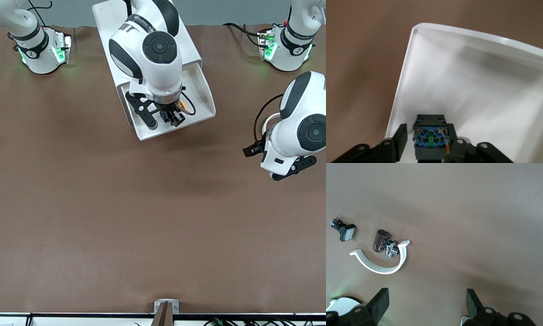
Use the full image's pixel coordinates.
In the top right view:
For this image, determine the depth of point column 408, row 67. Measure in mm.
The depth is 154 millimeters.

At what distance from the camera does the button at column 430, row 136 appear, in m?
About 0.137 meters from the camera.

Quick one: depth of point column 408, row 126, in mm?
Approximately 170 millimeters.

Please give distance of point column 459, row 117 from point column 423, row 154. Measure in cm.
Just about 6.3 centimeters.

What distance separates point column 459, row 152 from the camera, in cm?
9.7 centimeters.

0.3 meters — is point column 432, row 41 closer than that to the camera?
Yes.

